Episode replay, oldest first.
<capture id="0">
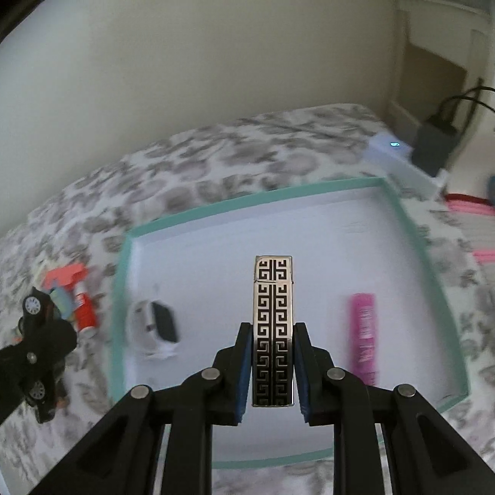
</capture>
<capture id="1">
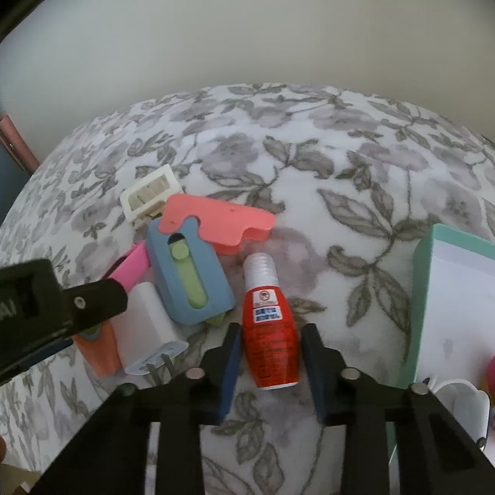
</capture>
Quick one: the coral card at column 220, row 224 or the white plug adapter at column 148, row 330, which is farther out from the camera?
The coral card.
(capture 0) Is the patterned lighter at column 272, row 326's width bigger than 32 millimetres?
No.
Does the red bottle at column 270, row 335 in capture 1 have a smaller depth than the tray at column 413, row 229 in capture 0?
Yes.
